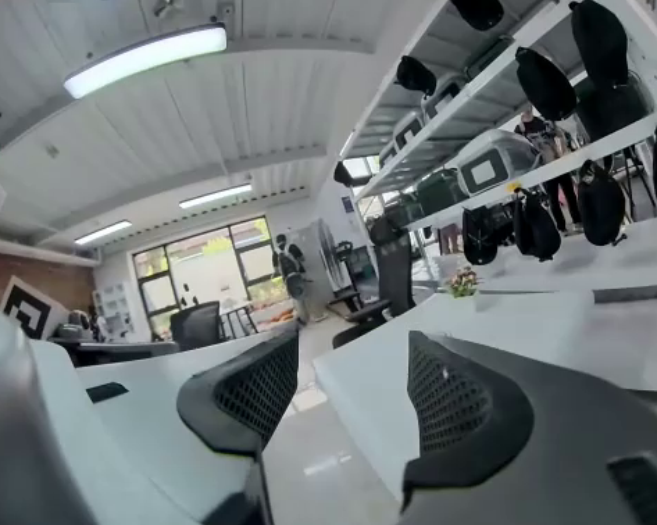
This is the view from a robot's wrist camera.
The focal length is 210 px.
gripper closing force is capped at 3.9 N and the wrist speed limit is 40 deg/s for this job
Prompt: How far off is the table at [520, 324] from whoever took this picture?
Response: 0.42 m

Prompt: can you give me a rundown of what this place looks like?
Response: it's a bright indoor room, like an office or workshop, with white tables and dark office chairs under a pale ribbed ceiling. a white shelf unit on the right holds black bags and some cases, and someone is standing behind it. there are big dark-framed windows at the far end, and two dark gripper fingers with perforated pads fill the front.

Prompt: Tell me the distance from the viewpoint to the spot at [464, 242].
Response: 0.82 m

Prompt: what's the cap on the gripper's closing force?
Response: the closing force is capped at 3.9 N.

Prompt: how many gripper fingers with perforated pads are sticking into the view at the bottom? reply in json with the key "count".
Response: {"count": 2}

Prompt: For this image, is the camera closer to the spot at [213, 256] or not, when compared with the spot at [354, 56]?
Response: no

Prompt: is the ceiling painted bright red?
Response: no, it's whitish grey

